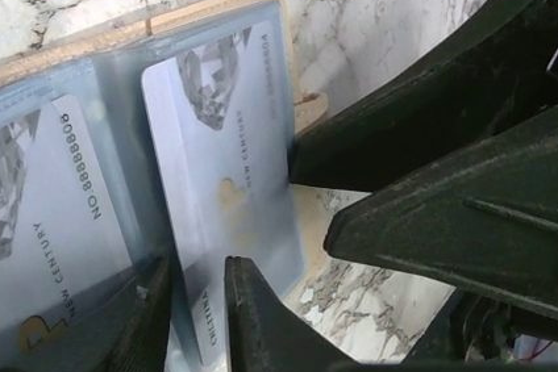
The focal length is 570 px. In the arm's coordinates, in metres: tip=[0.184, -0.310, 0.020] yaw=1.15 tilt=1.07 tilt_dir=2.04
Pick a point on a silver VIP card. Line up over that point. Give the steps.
Silver VIP card: at (217, 88)
Where the gripper would land: (192, 267)
Error right in the image ≈ 0.008 m
Error up in the image ≈ 0.046 m
Image right, in the arm's axes = (cos(yaw), sin(yaw)) = (cos(1.15), sin(1.15)) = (0.408, 0.913)
Image up, in the arm's axes = (-sin(yaw), cos(yaw)) = (-0.913, 0.408)
Move = error right × image right + error up × image up = 0.008 × (0.408, 0.913) + 0.046 × (-0.913, 0.408) = (-0.039, 0.026) m
Target = tip + move = (0.184, -0.310) + (-0.039, 0.026) = (0.145, -0.284) m
Distance to move = √((-0.039)² + 0.026²) = 0.047 m
Lined up already (within 0.02 m)? 0.047 ≥ 0.02, so no
